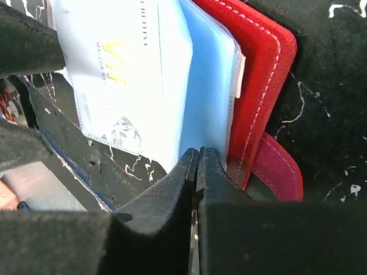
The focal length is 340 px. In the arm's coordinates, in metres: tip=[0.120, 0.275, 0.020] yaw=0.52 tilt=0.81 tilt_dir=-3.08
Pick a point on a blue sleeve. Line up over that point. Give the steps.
Blue sleeve: at (208, 92)
Going straight down, the gripper lands at: (212, 146)
Offset right in the picture ≈ 0.009 m
Offset up in the picture ≈ 0.034 m
Picture right, in the arm's axes = (cos(yaw), sin(yaw)) = (cos(0.52), sin(0.52)) = (0.868, 0.497)
Picture up, in the arm's axes = (-sin(yaw), cos(yaw)) = (-0.497, 0.868)
Move = offset right × picture right + offset up × picture up = 0.009 × (0.868, 0.497) + 0.034 × (-0.497, 0.868) = (-0.009, 0.034) m
Target = tip + move = (0.120, 0.275) + (-0.009, 0.034) = (0.111, 0.309) m
Distance to move = √((-0.009)² + 0.034²) = 0.035 m
Lined up already (within 0.02 m)? 0.035 ≥ 0.02, so no
